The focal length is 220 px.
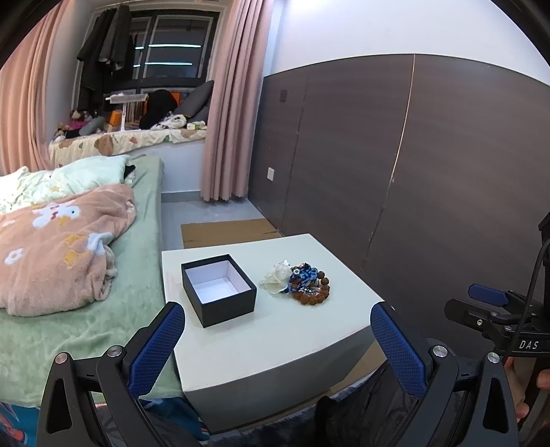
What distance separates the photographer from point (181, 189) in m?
1.86

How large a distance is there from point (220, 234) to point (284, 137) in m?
0.80

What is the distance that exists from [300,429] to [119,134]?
6.944ft

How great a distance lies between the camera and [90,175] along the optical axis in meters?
0.71

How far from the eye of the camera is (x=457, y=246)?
1.780ft

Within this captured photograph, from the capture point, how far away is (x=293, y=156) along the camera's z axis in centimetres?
139.6

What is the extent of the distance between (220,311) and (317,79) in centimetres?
128.1

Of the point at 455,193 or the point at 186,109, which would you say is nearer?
the point at 455,193

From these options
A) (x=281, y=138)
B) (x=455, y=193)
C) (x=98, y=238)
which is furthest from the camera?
(x=281, y=138)

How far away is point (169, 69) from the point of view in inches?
77.77

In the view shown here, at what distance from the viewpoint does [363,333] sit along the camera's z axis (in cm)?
38.8

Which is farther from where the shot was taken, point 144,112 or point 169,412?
point 144,112

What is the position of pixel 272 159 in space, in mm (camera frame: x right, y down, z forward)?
(-22, -485, 1650)

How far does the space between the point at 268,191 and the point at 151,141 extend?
41.58 inches

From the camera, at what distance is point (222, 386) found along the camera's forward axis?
25.0cm

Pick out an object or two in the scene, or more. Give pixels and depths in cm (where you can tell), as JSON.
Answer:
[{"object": "pink blanket", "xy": [46, 247]}, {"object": "black open box", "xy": [218, 291], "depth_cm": 42.2}, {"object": "white table", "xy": [275, 341], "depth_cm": 33.2}, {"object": "dark panelled wall", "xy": [420, 167], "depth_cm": 65.6}]

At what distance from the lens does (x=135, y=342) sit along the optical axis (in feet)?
0.22

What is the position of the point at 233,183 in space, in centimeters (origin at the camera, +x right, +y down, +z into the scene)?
(-36.7, -36.1, 195.1)
